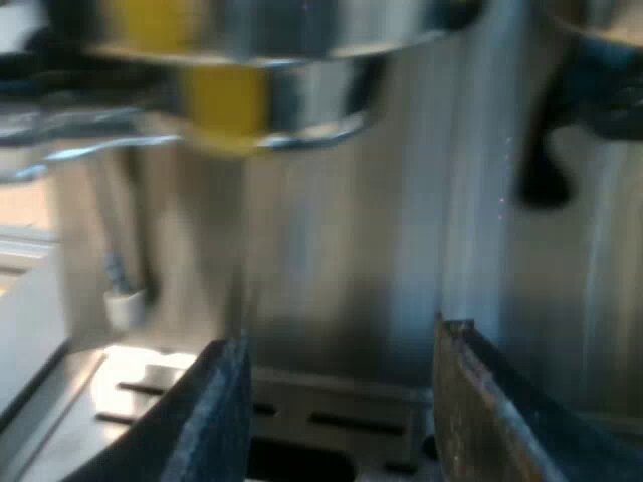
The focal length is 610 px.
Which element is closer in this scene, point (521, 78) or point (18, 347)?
point (521, 78)

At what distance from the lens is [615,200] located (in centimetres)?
19.4

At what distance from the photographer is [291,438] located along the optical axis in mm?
224

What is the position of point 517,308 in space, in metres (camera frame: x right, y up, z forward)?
(0.067, -0.020, 0.221)

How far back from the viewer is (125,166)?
0.23 m

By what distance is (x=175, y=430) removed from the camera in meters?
0.08

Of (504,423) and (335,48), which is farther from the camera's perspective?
(335,48)

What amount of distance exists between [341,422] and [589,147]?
0.13 m

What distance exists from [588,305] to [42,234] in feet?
1.11

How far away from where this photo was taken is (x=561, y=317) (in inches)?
8.63

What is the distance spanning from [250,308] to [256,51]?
150mm

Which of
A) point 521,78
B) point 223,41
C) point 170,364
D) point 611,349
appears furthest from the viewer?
point 170,364

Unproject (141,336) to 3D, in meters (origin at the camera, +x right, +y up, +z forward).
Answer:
(-0.082, -0.037, 0.268)

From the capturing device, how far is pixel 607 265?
0.20 metres

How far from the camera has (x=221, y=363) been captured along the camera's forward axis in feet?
0.35

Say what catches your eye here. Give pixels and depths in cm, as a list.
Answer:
- stainless steel espresso machine [402, 252]: 21.9 cm

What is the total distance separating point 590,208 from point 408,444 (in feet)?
0.34

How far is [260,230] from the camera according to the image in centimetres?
22.8
